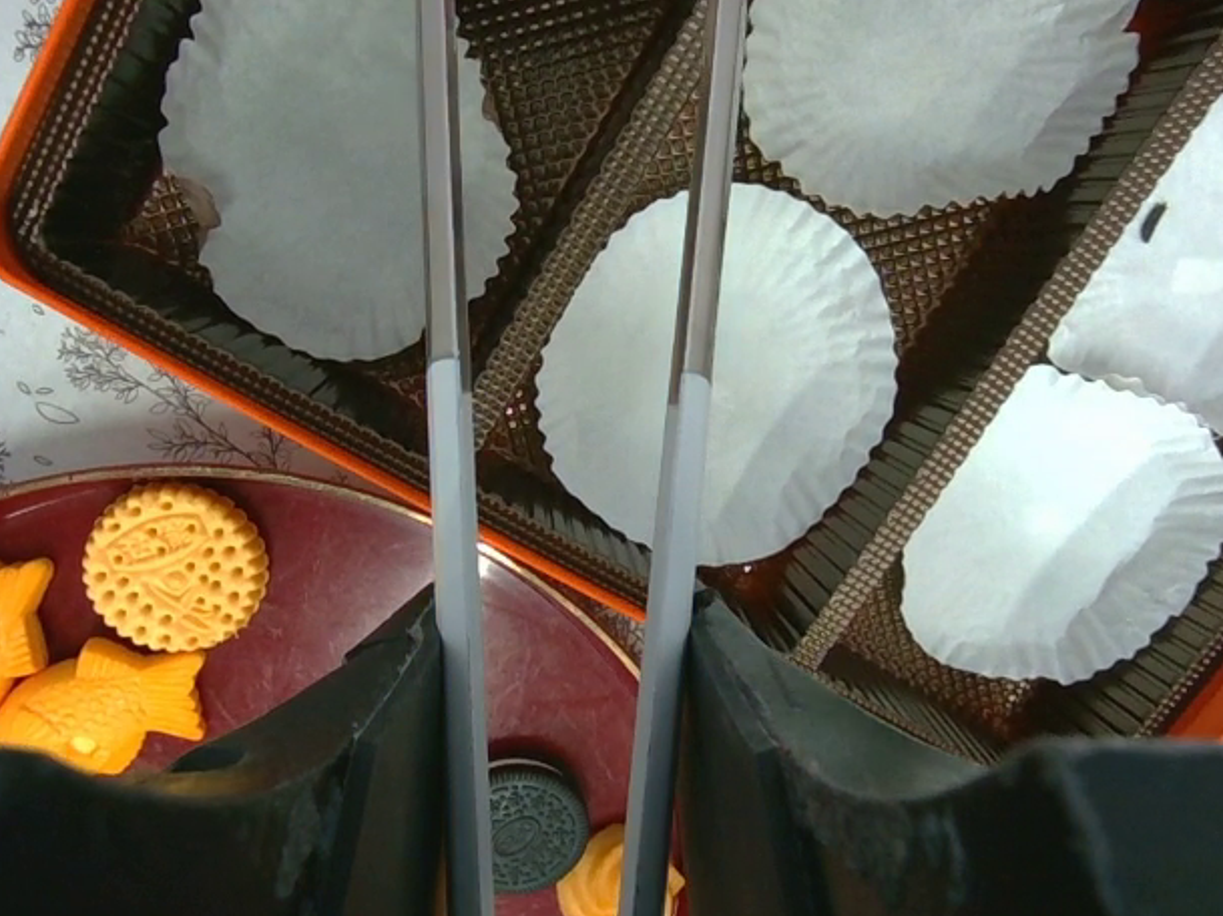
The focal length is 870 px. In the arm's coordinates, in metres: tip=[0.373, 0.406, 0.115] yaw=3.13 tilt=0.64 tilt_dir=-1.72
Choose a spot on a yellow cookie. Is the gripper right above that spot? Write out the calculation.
Yellow cookie: pixel (177, 561)
Spot straight below the gripper: (542, 481)
Gap right in the picture ≈ -0.098 m
Gap up in the picture ≈ -0.022 m
Picture right, in the arm's axes = (cos(yaw), sin(yaw)) = (cos(3.13), sin(3.13)) = (-1.000, 0.012)
Picture up, in the arm's axes = (-sin(yaw), cos(yaw)) = (-0.012, -1.000)
Move = gap right × picture right + gap up × picture up = -0.098 × (-1.000, 0.012) + (-0.022) × (-0.012, -1.000) = (0.098, 0.021) m
Target = tip + move = (0.373, 0.406) + (0.098, 0.021) = (0.471, 0.427) m
Length of the move = √(0.098² + 0.021²) = 0.100 m
Lined up (within 0.02 m)? 0.100 ≥ 0.02, so no
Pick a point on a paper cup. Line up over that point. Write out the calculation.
Paper cup: pixel (1063, 547)
Spot straight below the gripper: (542, 481)
Gap right in the picture ≈ 0.159 m
Gap up in the picture ≈ -0.030 m
Picture right, in the arm's axes = (cos(yaw), sin(yaw)) = (cos(3.13), sin(3.13)) = (-1.000, 0.012)
Picture up, in the arm's axes = (-sin(yaw), cos(yaw)) = (-0.012, -1.000)
Move = gap right × picture right + gap up × picture up = 0.159 × (-1.000, 0.012) + (-0.030) × (-0.012, -1.000) = (-0.159, 0.032) m
Target = tip + move = (0.373, 0.406) + (-0.159, 0.032) = (0.214, 0.438) m
Length of the move = √((-0.159)² + 0.032²) = 0.162 m
Already lined up (within 0.02 m)? 0.162 ≥ 0.02, so no
